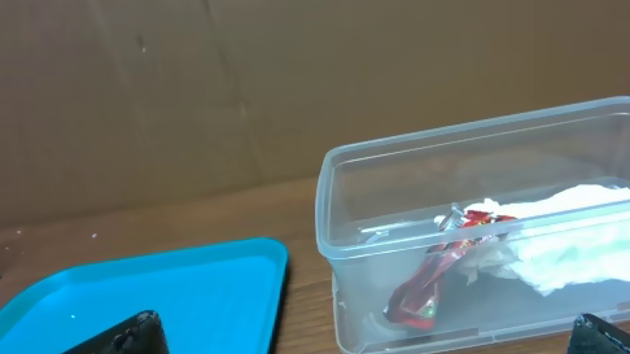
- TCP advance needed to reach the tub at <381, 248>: 0.157 meters
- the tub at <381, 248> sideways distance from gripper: 0.010 meters to the right
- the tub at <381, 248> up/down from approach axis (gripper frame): 0.081 meters down
